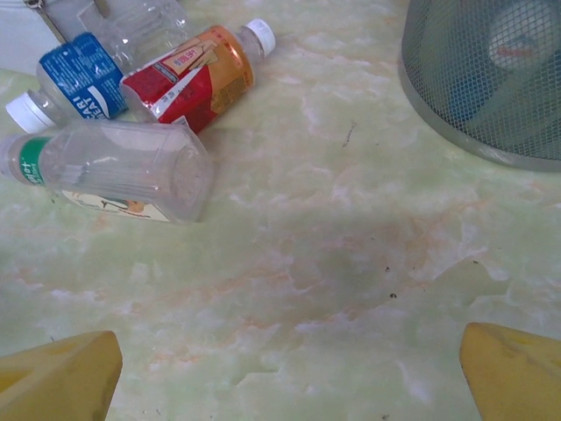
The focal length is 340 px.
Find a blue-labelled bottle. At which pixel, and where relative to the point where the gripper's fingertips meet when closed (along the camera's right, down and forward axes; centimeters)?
[83,83], offset (-15.6, -13.5, 16.8)

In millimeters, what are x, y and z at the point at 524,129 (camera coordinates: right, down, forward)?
(161, -54, 225)

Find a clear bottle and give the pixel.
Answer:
(114, 171)

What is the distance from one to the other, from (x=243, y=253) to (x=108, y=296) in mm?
99

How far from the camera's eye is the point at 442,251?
9.27 inches

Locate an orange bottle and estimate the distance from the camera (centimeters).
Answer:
(193, 79), 25.2 centimeters

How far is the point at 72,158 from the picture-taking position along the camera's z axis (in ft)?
0.742

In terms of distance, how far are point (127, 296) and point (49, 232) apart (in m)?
0.089

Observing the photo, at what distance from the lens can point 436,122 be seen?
27.3cm

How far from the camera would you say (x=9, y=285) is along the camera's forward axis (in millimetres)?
248

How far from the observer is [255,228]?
0.254m

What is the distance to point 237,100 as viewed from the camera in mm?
310

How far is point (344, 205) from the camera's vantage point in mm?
256

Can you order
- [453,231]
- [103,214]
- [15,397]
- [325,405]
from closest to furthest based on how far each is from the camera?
[15,397], [325,405], [453,231], [103,214]

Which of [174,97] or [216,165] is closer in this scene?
[174,97]

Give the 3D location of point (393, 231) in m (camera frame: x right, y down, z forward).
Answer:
(0.079, 0.015, 0.244)

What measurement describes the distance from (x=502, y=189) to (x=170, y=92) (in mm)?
255

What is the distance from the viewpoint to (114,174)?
0.693ft

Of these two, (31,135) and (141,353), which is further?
(31,135)

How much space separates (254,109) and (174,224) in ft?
0.408
